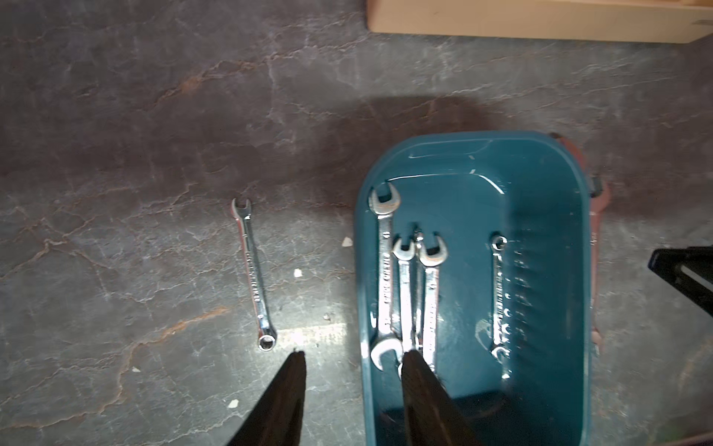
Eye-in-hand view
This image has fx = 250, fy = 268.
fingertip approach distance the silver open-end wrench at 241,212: 12.1 cm
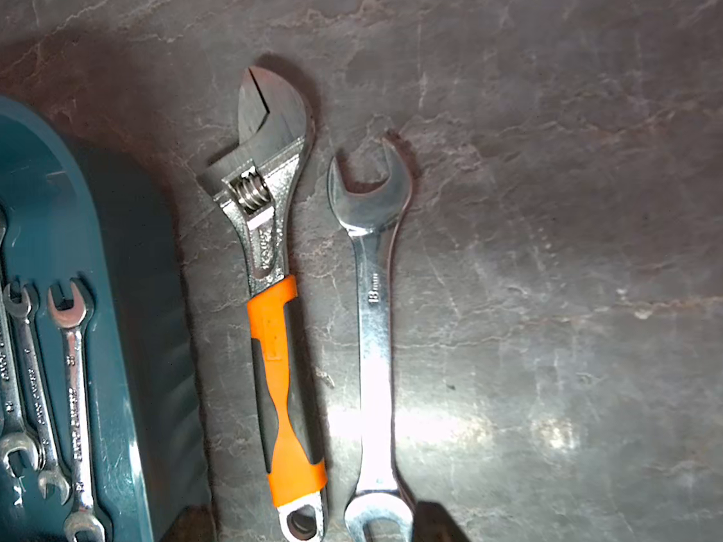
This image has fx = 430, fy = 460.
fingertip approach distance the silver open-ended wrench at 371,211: 11.0 cm
